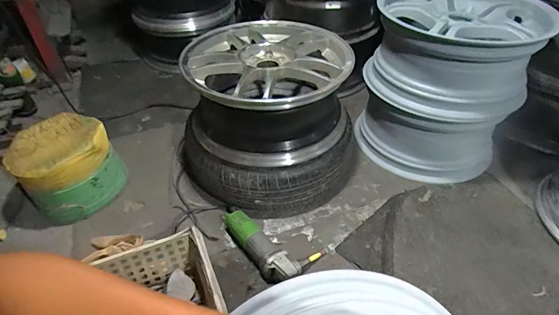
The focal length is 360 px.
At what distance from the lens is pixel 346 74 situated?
0.893 m

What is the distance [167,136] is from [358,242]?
77.8 cm

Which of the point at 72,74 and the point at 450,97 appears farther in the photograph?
the point at 72,74

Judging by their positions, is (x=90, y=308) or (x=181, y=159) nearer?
(x=90, y=308)

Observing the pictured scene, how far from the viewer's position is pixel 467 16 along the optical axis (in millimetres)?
1000

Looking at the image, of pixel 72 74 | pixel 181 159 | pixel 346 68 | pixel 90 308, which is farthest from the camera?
pixel 72 74

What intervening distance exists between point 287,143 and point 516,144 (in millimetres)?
826

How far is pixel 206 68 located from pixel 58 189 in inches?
19.49

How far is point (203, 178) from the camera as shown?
98.6 centimetres

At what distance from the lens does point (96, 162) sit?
0.958 metres

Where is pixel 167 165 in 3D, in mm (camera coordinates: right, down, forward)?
(-359, 25, 1142)

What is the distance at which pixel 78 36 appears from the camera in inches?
72.53

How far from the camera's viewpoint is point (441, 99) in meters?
1.019

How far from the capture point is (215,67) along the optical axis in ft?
3.130

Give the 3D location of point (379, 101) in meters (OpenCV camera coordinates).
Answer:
(0.322, -0.180, 1.139)

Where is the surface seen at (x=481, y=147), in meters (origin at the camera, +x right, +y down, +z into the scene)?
(0.605, -0.031, 1.059)

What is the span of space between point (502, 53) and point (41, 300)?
1.033 m

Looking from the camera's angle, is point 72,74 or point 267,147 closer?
point 267,147

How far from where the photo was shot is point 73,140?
0.974 meters

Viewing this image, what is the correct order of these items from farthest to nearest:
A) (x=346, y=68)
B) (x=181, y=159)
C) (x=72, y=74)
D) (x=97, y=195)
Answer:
(x=72, y=74) > (x=181, y=159) > (x=97, y=195) > (x=346, y=68)

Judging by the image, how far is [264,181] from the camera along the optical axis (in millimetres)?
910

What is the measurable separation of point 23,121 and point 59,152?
67.1 cm

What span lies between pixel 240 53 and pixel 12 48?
1.140m
